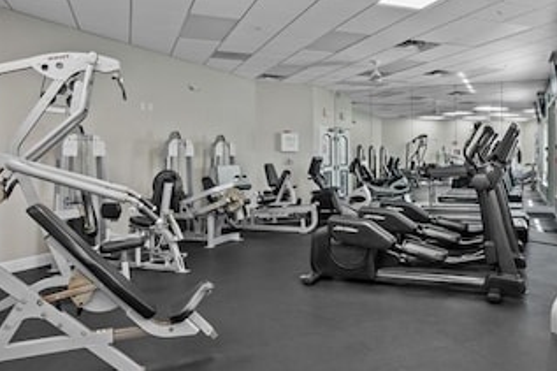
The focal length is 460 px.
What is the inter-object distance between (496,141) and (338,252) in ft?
6.95

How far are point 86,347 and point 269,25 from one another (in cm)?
403

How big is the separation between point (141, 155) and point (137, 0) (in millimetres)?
2552

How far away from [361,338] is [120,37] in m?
5.04

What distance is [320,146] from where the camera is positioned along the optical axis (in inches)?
402

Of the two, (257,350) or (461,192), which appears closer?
(257,350)

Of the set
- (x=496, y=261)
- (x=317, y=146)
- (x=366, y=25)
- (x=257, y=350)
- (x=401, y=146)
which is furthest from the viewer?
(x=401, y=146)

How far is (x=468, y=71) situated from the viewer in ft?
25.4

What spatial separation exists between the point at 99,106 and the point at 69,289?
153 inches

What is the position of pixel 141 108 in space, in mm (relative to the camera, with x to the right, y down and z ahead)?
(-1837, -1109, 6755)

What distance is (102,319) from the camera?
12.4 feet

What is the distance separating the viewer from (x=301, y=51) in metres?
6.77

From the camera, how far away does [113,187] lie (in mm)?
2681

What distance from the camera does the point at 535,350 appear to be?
8.62 feet

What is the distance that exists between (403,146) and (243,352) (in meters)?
12.1

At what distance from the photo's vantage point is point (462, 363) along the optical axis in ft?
8.37

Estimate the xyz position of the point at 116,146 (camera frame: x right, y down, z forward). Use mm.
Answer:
(-2045, -538, 6439)

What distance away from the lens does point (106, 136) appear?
6.29 metres

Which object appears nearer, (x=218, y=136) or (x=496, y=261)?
(x=496, y=261)

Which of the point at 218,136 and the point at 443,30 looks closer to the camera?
the point at 443,30

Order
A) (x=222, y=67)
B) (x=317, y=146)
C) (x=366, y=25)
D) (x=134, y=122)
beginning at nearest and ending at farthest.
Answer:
(x=366, y=25) → (x=134, y=122) → (x=222, y=67) → (x=317, y=146)

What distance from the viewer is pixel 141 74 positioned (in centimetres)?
677

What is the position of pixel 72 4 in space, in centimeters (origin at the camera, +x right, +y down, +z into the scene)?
(-199, -182, 486)
